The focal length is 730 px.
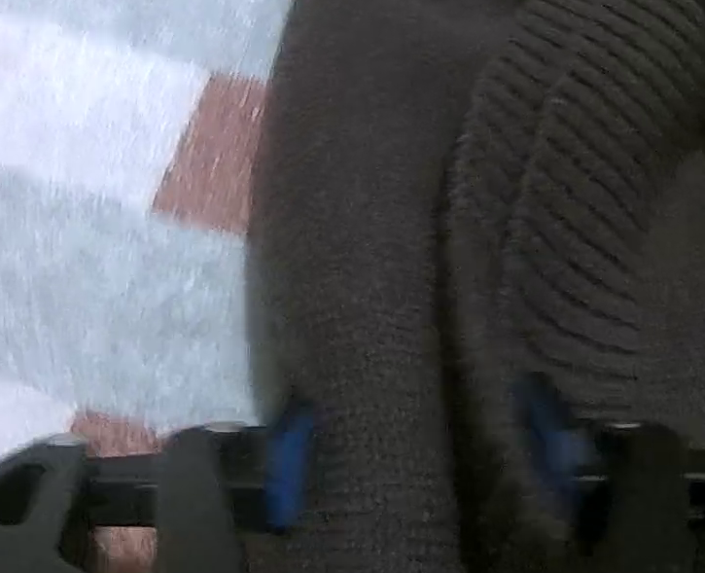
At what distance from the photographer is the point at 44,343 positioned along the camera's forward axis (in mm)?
170

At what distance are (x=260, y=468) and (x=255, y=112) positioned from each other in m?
0.159

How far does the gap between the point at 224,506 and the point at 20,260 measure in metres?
0.124

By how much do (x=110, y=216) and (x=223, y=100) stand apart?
60mm

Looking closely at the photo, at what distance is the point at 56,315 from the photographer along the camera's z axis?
175mm

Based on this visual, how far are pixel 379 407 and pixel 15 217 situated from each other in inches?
4.51

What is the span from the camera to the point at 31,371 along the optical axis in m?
0.165

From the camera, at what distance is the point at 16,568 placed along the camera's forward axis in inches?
2.57

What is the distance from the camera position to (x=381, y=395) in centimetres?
14.7

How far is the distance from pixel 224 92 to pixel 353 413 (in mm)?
133

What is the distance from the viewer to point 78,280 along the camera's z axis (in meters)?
0.182

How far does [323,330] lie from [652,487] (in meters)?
0.086

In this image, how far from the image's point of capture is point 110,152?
0.678 ft

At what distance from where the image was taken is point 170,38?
240 millimetres

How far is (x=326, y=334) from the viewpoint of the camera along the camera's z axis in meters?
0.154

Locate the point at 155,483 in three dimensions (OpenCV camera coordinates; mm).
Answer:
(-27, 27, 94)

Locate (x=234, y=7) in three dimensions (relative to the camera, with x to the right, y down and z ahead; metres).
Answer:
(-0.046, -0.105, 0.260)

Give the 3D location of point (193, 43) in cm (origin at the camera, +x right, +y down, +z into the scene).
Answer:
(-5.7, -8.5, 24.3)
